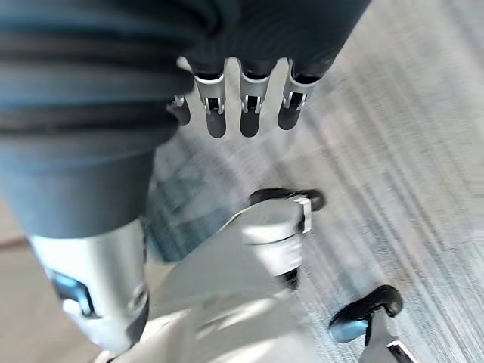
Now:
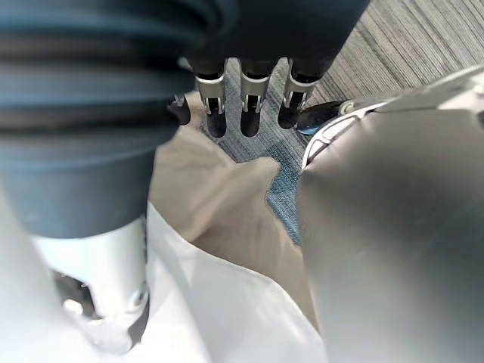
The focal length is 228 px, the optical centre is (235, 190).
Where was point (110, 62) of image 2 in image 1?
on the gripper
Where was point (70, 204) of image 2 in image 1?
on the gripper
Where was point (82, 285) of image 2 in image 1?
on the gripper
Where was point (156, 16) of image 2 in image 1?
on the gripper
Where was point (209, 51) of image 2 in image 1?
on the gripper
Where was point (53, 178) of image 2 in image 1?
on the gripper
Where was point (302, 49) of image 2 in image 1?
on the gripper
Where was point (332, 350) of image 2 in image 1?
out of view
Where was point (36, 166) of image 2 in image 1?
on the gripper
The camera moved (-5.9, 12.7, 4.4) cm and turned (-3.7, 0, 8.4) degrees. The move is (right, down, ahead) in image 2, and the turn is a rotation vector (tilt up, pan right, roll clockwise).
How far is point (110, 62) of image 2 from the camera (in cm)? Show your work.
Same point in image 1: it moves with the camera, so can't triangulate
Depth ≈ 4.0 cm
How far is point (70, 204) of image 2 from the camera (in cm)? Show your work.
Same point in image 1: it moves with the camera, so can't triangulate
Depth ≈ 4.7 cm
